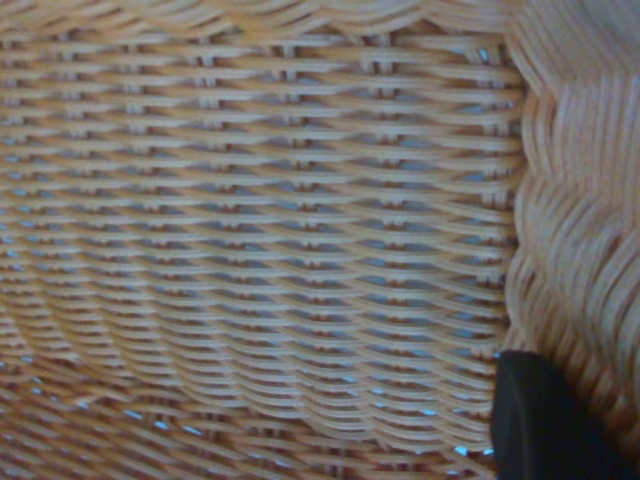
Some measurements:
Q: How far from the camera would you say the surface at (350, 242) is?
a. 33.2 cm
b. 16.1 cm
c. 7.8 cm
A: b.
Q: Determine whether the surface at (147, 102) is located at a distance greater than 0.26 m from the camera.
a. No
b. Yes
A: a.
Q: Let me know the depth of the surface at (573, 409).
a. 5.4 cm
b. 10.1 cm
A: b.
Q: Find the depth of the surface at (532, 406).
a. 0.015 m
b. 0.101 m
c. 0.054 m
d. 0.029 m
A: b.
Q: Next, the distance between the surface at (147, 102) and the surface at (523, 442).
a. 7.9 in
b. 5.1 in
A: b.
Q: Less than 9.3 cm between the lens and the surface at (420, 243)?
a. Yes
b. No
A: b.
